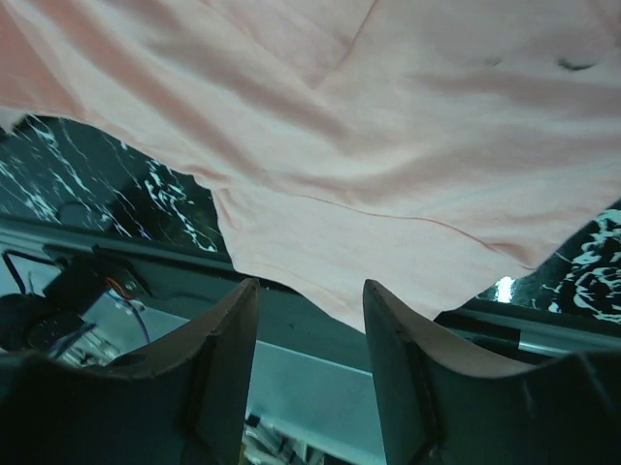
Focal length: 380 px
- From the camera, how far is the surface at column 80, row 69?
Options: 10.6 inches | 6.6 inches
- 10.6 inches
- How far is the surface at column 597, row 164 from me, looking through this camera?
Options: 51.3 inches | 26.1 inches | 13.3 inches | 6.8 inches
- 6.8 inches
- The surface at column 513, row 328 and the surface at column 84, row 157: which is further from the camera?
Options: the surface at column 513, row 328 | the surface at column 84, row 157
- the surface at column 84, row 157
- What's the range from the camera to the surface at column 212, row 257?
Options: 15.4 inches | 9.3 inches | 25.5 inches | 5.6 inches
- 15.4 inches
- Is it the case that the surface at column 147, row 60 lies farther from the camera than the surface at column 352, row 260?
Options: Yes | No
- No
